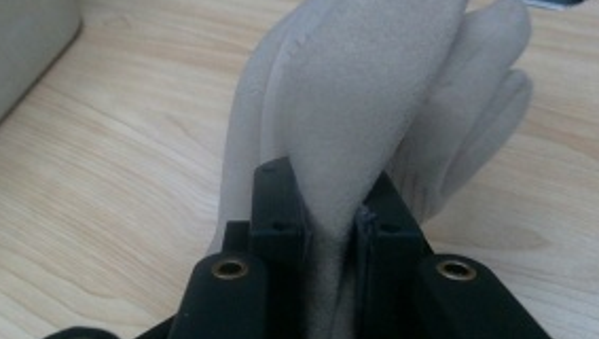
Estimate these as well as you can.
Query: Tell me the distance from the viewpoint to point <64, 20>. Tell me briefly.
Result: Depth: 11 inches.
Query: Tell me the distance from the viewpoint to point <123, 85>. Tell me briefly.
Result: Depth: 10 inches.
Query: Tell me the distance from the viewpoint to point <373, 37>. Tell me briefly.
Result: Depth: 4 inches.
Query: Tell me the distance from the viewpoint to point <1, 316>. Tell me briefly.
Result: Depth: 8 inches.
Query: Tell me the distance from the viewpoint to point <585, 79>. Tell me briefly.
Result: Depth: 9 inches.
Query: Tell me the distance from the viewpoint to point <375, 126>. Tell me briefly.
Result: Depth: 4 inches.
